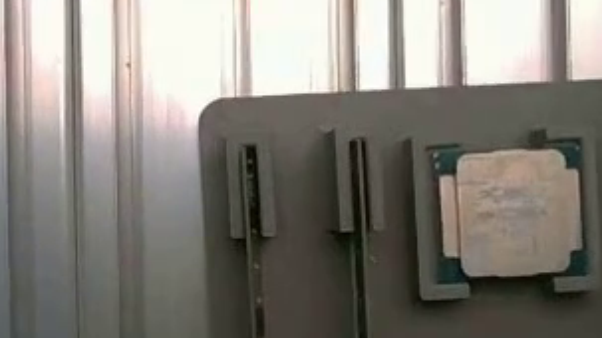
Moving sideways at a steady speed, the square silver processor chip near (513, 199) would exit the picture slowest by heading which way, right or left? left
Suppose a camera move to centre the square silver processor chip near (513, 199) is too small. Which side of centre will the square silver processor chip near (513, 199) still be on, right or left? right
